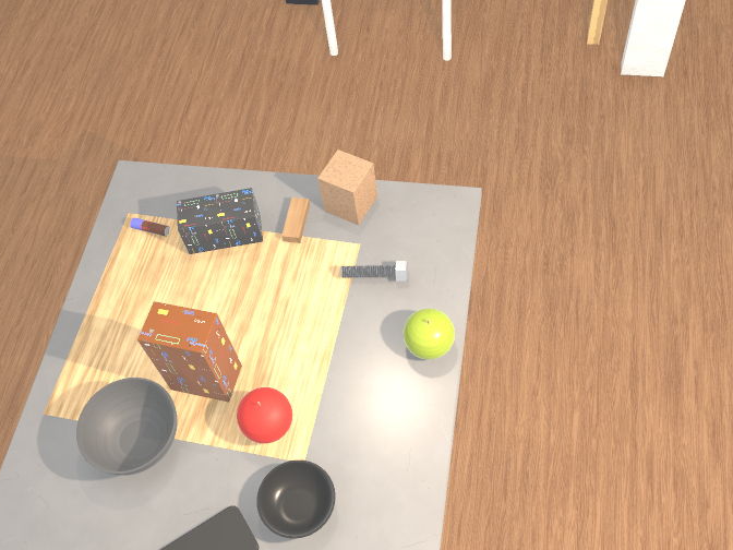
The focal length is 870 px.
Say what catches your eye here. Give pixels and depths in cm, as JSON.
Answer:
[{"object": "box", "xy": [348, 187], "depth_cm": 136.3}, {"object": "battery", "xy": [149, 226], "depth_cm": 144.8}]

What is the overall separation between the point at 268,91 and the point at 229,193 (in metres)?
1.55

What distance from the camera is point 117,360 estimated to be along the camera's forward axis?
1.34 metres

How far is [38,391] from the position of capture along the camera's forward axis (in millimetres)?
1326

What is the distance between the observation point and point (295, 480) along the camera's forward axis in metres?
1.21

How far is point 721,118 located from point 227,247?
6.023 feet

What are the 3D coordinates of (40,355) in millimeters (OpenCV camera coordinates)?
(-913, 225, 2428)

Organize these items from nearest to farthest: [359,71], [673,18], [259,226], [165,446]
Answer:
[165,446] < [259,226] < [673,18] < [359,71]

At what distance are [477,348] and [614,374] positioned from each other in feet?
1.17

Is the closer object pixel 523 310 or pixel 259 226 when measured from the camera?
pixel 259 226

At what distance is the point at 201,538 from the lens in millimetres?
1180

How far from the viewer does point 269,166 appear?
270.8 centimetres

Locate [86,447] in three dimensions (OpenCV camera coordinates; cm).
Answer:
(-39.6, 24.4, 122.5)

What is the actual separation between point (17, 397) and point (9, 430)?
0.09 metres

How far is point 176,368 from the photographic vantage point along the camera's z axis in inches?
48.11

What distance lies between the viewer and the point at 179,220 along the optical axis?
137.9cm

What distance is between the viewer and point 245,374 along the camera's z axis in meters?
1.31
